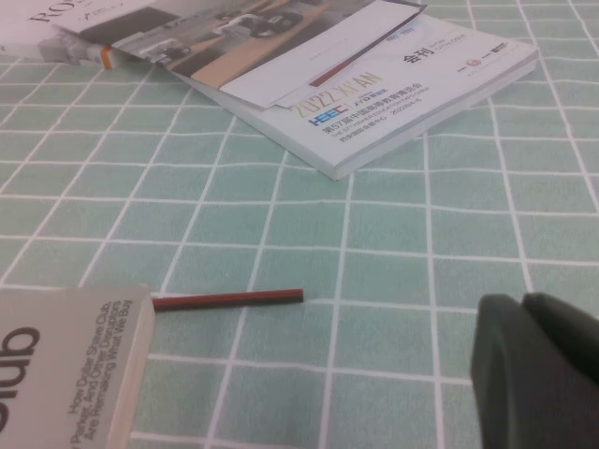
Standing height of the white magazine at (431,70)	16 millimeters
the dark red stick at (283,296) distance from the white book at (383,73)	232 millimeters
